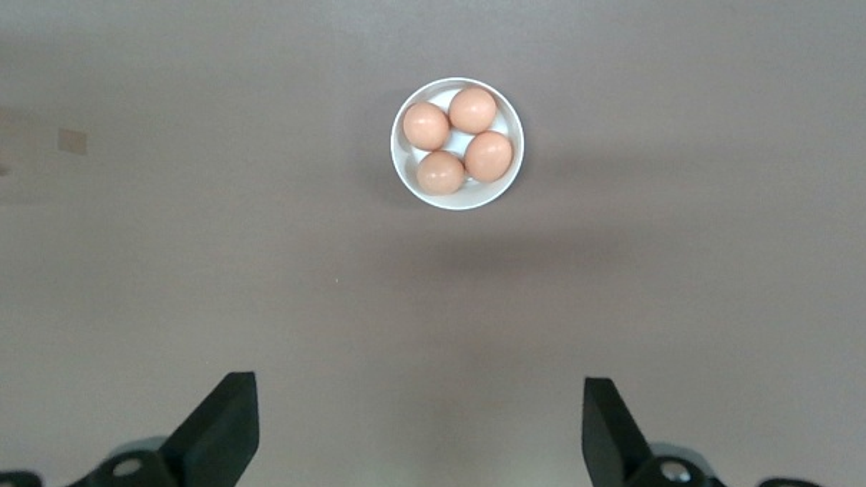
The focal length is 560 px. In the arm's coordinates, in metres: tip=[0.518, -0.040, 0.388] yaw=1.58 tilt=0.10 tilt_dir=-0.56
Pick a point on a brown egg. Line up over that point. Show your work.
Brown egg: at (488, 155)
Going straight down, the gripper lands at: (467, 173)
Error right in the picture: about 0.020 m
Error up in the picture: about 0.019 m
Picture right, in the arm's axes = (cos(yaw), sin(yaw)) = (cos(1.58), sin(1.58)) = (-0.009, 1.000)
Picture up, in the arm's axes = (-sin(yaw), cos(yaw)) = (-1.000, -0.009)
Move = error right * picture right + error up * picture up = 0.020 * (-0.009, 1.000) + 0.019 * (-1.000, -0.009) = (-0.019, 0.020) m
New position = tip + move = (0.518, -0.040) + (-0.019, 0.020) = (0.499, -0.020) m
Length of the move = sqrt((-0.019)^2 + 0.020^2) = 0.028 m
Lined up to begin with (within 0.02 m)? 0.028 >= 0.02, so no
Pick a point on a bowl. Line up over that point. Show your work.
Bowl: at (475, 194)
Going straight down, the gripper lands at: (467, 173)
Error right in the picture: about 0.008 m
Error up in the picture: about -0.020 m
Picture right, in the arm's axes = (cos(yaw), sin(yaw)) = (cos(1.58), sin(1.58)) = (-0.009, 1.000)
Picture up, in the arm's axes = (-sin(yaw), cos(yaw)) = (-1.000, -0.009)
Move = error right * picture right + error up * picture up = 0.008 * (-0.009, 1.000) + (-0.020) * (-1.000, -0.009) = (0.020, 0.008) m
New position = tip + move = (0.518, -0.040) + (0.020, 0.008) = (0.538, -0.032) m
Length of the move = sqrt(0.020^2 + 0.008^2) = 0.022 m
Lined up to begin with (within 0.02 m)? 0.022 >= 0.02, so no
